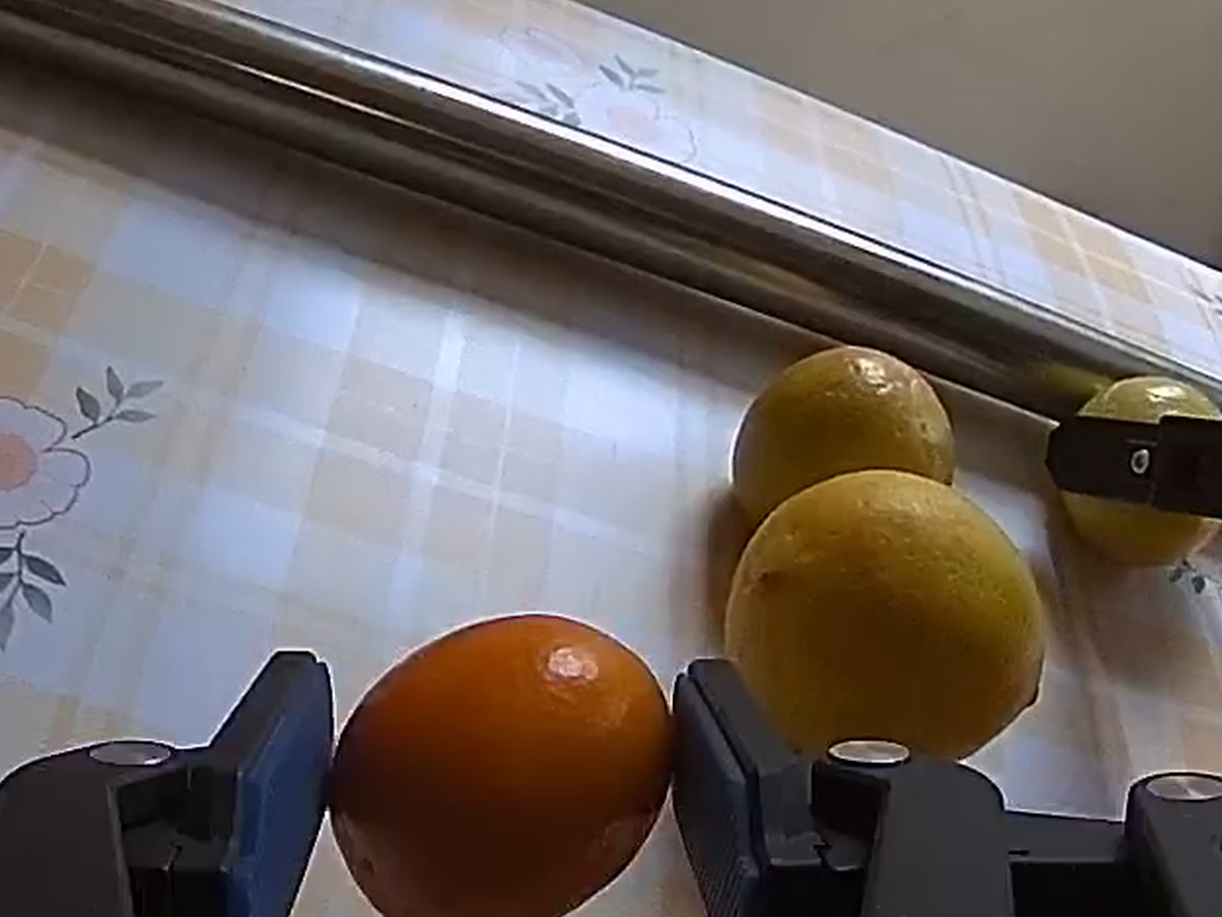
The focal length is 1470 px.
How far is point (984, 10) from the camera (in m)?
1.46
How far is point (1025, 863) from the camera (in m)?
0.09
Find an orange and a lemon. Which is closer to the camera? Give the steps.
Orange: pixel (503, 763), depth ≈ 13.4 cm
Lemon: pixel (884, 612), depth ≈ 24.2 cm
Depths: 13.4 < 24.2
Answer: orange
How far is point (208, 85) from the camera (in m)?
0.34
